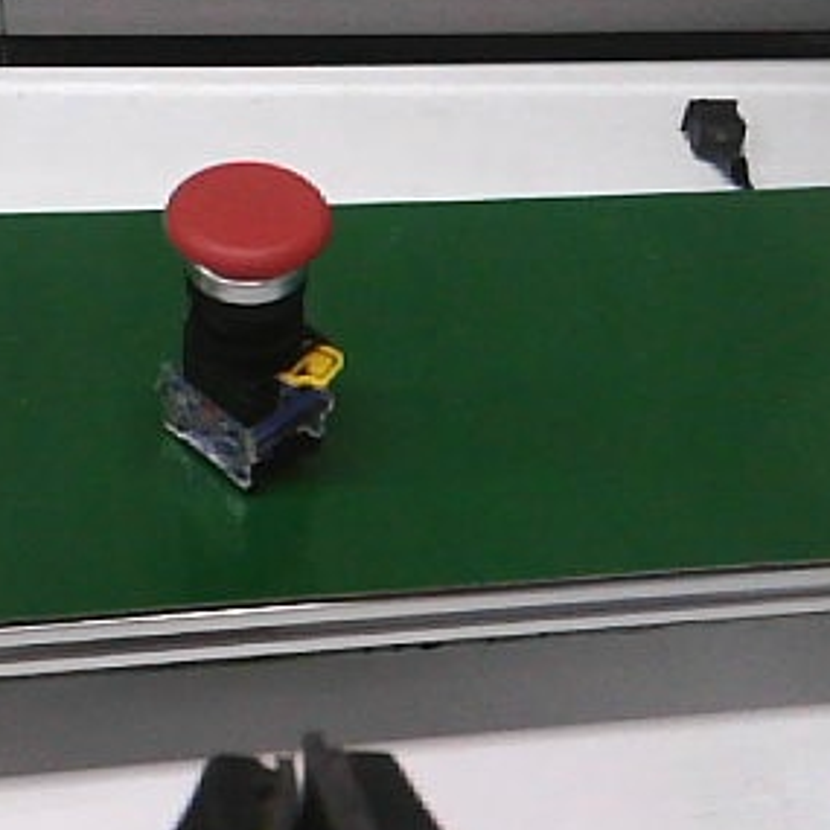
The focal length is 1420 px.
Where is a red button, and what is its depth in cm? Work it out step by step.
Location: (243, 219)
Endpoints: (167, 219), (330, 219)
Span in the image = 330 - 167 = 163 px
Real span ≈ 3.7 cm
Distance = focal length × real span / span in the image = 1420 × 3.7 / 163 = 32.2 cm
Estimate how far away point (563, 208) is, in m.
0.450
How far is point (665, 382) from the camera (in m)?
0.405
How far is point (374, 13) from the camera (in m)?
0.602
